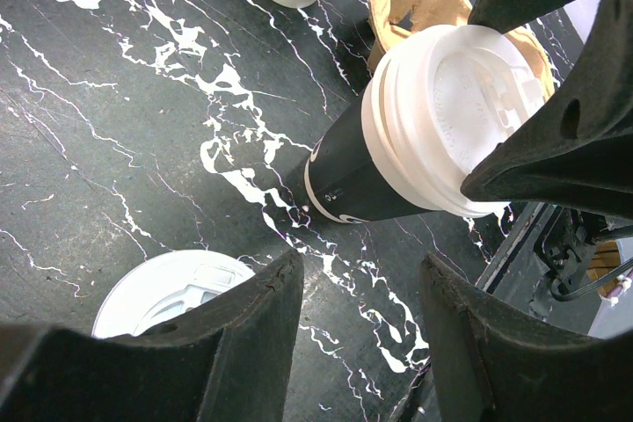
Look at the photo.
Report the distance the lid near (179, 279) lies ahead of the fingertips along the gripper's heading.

1.5 centimetres

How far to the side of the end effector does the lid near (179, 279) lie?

9.1 centimetres left

